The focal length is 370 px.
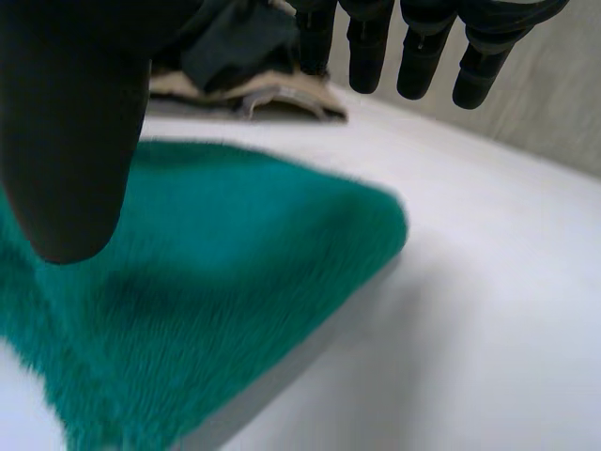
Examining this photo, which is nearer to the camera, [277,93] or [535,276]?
[535,276]

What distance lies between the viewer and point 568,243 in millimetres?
328

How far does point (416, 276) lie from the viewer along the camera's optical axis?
0.815ft

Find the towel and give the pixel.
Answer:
(208, 301)

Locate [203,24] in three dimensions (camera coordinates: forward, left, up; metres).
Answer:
(0.441, 0.113, 0.237)

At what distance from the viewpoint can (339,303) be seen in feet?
0.665

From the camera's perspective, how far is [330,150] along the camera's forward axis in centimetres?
42.6

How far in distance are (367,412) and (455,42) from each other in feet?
2.099

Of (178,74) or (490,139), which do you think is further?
(490,139)

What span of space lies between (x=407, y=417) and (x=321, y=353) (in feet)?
0.154

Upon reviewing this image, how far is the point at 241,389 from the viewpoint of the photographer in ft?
0.515

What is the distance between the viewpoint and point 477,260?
0.908 ft

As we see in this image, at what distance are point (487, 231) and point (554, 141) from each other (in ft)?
1.160

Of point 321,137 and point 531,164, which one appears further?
point 531,164

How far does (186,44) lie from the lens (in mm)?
434

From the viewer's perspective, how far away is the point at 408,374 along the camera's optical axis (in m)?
0.181

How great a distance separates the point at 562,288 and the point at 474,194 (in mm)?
149

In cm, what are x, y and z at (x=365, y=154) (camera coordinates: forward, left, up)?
(43.5, -8.0, 8.0)
